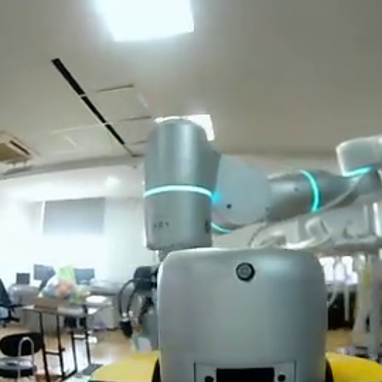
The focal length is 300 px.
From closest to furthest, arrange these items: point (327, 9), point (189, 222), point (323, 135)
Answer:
point (189, 222)
point (327, 9)
point (323, 135)

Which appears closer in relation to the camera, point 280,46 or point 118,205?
point 280,46

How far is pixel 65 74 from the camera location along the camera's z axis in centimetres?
234.5

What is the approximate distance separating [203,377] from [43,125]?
3.686 metres

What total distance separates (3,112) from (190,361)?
3.566 meters

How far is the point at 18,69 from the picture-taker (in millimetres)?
2184

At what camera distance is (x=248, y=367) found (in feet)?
0.214

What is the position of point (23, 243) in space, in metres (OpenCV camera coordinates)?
(-3.315, 0.900, 5.136)

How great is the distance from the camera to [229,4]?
5.611 ft

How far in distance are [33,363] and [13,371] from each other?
15.4 centimetres

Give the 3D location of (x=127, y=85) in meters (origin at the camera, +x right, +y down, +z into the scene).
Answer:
(-0.608, -0.975, 2.629)

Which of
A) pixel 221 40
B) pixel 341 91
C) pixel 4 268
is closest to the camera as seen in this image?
pixel 221 40

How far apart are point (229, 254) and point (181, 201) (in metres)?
0.323

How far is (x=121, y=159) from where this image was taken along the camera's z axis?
13.932 feet

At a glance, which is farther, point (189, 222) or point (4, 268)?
point (4, 268)

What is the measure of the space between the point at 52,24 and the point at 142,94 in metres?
1.184

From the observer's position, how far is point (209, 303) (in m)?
0.072

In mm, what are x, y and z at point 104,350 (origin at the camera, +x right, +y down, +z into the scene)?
(-1244, 2035, 3468)

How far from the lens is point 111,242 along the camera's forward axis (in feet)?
16.249

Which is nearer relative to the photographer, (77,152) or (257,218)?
(257,218)

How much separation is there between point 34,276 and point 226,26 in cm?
505.8

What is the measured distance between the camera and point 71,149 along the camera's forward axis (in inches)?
154.53

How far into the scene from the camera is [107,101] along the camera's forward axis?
2850 millimetres
